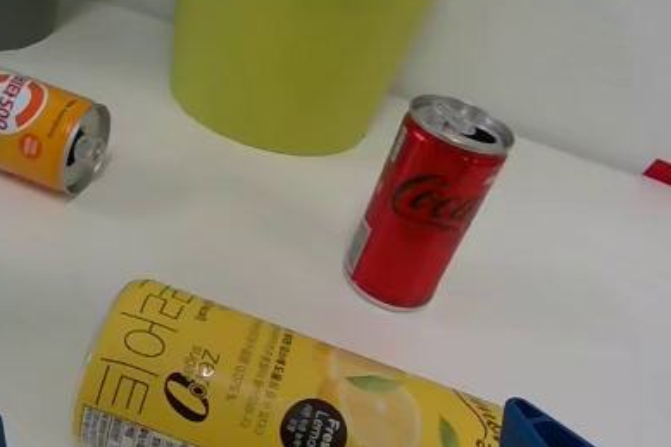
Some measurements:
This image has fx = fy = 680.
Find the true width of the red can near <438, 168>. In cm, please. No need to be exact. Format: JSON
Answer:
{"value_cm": 5}
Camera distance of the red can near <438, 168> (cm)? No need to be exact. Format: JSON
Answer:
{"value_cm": 31}
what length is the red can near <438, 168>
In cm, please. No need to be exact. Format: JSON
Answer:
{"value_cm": 11}
